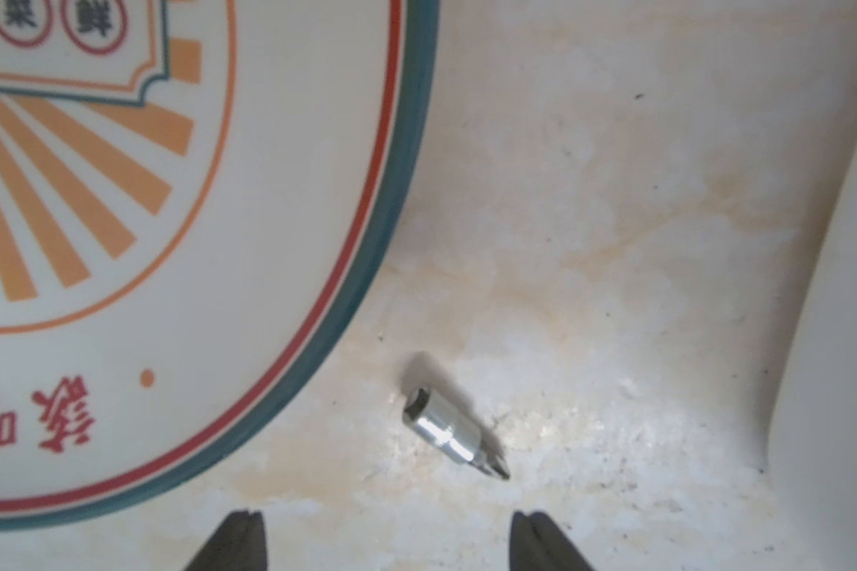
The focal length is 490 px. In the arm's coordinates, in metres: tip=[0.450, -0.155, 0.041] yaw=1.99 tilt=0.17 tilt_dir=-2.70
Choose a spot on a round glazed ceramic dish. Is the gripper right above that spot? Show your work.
Round glazed ceramic dish: at (50, 31)
Where the gripper would land: (368, 416)
Gap right in the picture ≈ -0.062 m
Gap up in the picture ≈ 0.085 m
Picture right, in the arm's axes = (cos(yaw), sin(yaw)) = (cos(1.99), sin(1.99)) = (-0.407, 0.913)
Picture up, in the arm's axes = (-sin(yaw), cos(yaw)) = (-0.913, -0.407)
Move = gap right × picture right + gap up × picture up = -0.062 × (-0.407, 0.913) + 0.085 × (-0.913, -0.407) = (-0.052, -0.091) m
Target = tip + move = (0.450, -0.155) + (-0.052, -0.091) = (0.398, -0.246) m
Distance to move = √((-0.052)² + (-0.091)²) = 0.105 m
Lined up (within 0.02 m)? 0.105 ≥ 0.02, so no
